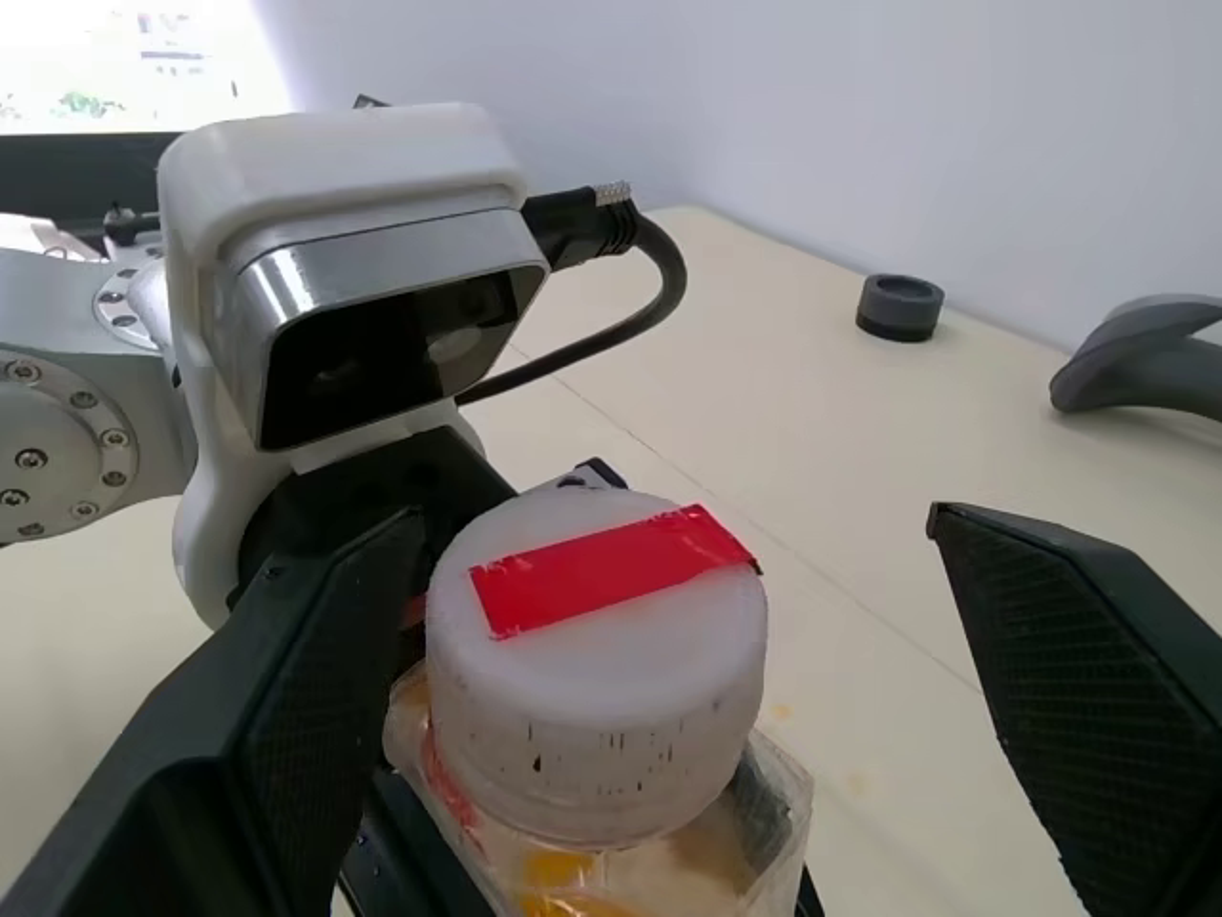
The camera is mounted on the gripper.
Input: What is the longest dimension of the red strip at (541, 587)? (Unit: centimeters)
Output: 3.3cm.
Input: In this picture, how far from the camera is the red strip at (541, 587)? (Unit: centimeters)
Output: 8.9cm.
